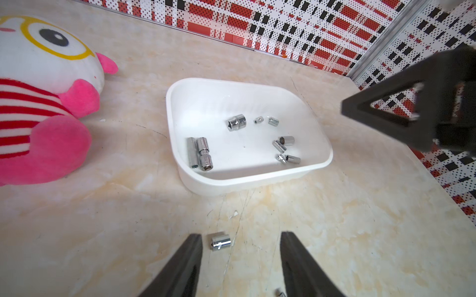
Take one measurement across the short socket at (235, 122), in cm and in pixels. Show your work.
Physical size ≈ 3.5 cm
Edge pixels: (227, 126), (245, 119)
Size in pixels = sqrt((245 - 227)^2 + (126 - 119)^2) = 19 px
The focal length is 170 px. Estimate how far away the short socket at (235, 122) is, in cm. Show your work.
Depth = focal length * physical size / size in pixels = 170 * 3.5 / 19 = 31.3 cm
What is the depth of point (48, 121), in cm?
13.4
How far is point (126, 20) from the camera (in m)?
0.392
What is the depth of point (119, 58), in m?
0.313
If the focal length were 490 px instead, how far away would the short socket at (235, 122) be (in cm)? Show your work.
Depth = focal length * physical size / size in pixels = 490 * 3.5 / 19 = 90.3 cm
